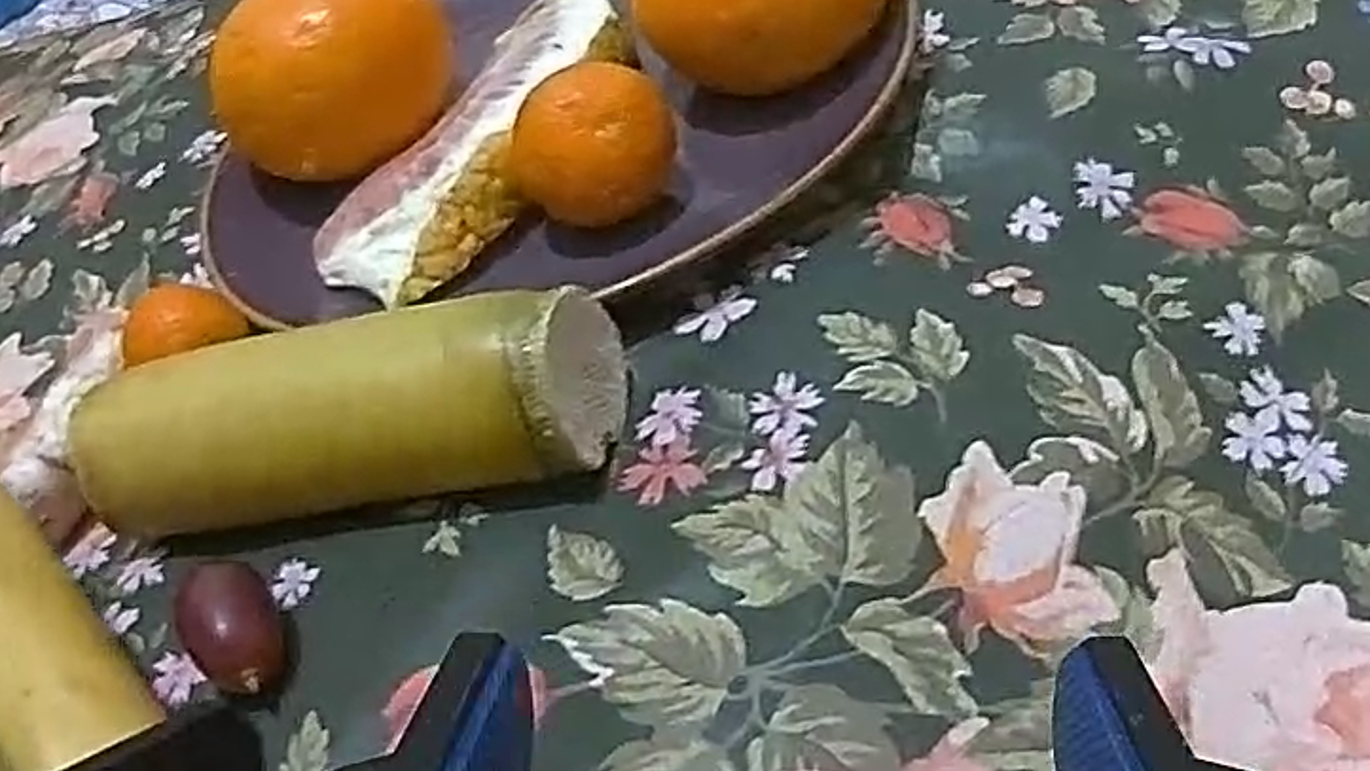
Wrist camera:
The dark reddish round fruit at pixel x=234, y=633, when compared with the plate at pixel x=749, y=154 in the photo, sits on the left.
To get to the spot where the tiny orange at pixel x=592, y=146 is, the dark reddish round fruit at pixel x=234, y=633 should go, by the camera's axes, 0.05 metres right, 0.09 metres up and 0.06 metres forward.
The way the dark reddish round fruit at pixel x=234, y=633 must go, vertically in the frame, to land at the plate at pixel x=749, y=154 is up.
